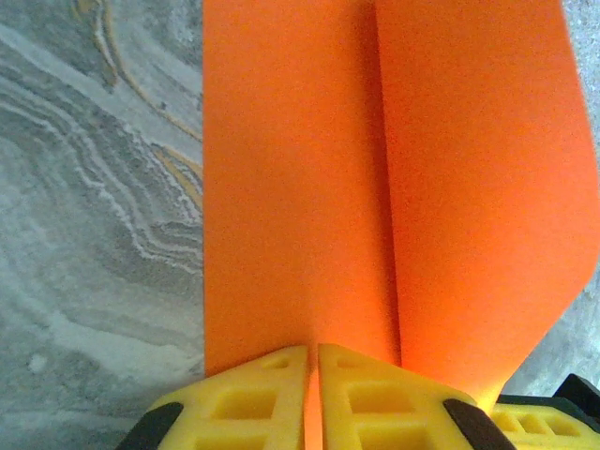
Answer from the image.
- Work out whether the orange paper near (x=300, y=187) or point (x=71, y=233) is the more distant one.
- the orange paper near (x=300, y=187)
